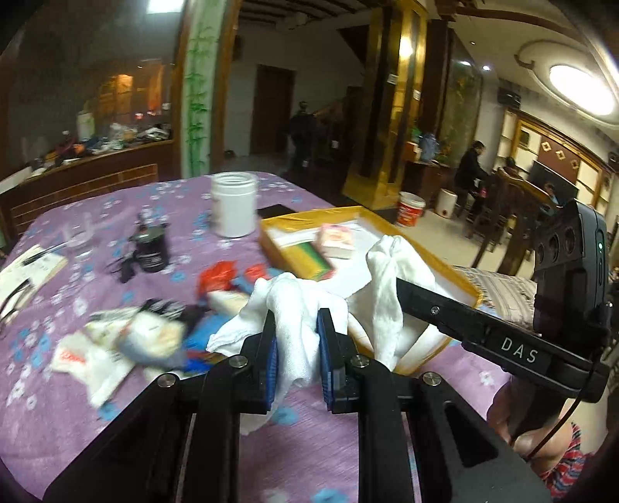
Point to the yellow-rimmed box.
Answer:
[464,293]

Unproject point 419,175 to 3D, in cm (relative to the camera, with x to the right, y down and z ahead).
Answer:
(146.2, -92.6, 246.6)

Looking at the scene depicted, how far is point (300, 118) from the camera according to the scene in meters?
2.962

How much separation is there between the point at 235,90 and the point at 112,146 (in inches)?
157.25

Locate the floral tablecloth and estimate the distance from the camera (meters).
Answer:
[309,437], 0.161 meters

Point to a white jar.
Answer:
(234, 204)

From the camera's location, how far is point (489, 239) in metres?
0.830

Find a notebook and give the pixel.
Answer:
(30, 266)

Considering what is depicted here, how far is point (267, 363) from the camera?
0.078 metres

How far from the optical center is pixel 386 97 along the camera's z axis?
171.9 cm

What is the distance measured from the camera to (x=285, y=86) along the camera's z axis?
4.295 meters

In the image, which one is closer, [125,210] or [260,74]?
[125,210]

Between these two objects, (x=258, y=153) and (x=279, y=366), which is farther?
(x=258, y=153)

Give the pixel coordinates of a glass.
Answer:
(77, 236)

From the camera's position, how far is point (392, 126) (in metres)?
1.833

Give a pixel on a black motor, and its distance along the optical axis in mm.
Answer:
[151,247], 305 mm

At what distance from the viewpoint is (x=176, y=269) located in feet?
1.104

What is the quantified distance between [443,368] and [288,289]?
241mm

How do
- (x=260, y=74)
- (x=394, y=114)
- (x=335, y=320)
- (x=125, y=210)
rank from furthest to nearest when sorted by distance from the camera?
(x=260, y=74)
(x=394, y=114)
(x=125, y=210)
(x=335, y=320)

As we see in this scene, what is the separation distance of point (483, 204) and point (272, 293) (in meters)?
3.543

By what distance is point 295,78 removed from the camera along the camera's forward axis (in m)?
4.186

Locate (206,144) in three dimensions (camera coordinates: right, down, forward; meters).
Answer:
(-0.563, -0.678, 1.305)
